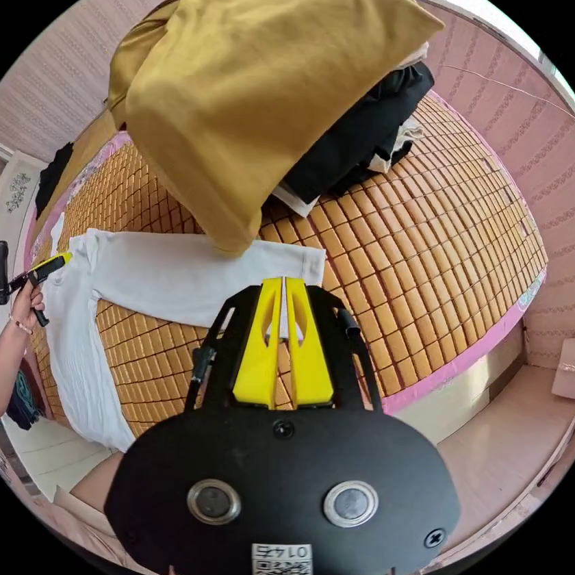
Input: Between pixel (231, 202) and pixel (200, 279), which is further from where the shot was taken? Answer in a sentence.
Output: Between pixel (231, 202) and pixel (200, 279), the one that lies farther from the camera is pixel (200, 279).
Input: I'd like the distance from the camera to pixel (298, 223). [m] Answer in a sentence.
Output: The camera sees pixel (298, 223) at a depth of 0.260 m.
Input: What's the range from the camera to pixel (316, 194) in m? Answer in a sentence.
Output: Seen from the camera, pixel (316, 194) lies at a depth of 0.206 m.
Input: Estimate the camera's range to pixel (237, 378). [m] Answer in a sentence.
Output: Pixel (237, 378) lies at roughly 0.065 m from the camera.
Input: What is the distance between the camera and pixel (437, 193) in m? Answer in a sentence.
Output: From where the picture was taken, pixel (437, 193) is about 0.240 m away.
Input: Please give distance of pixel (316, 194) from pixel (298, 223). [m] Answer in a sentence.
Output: A string stretched from pixel (316, 194) to pixel (298, 223) would measure 0.060 m.
